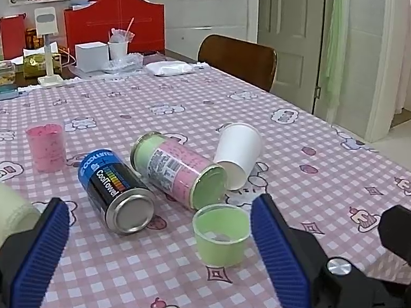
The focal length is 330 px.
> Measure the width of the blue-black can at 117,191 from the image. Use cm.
Roughly 6.7 cm.
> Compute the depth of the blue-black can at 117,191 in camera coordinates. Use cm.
Roughly 35.1 cm.
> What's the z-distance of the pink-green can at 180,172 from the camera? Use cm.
Roughly 39.6 cm.
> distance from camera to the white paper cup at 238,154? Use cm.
Roughly 44.3 cm.
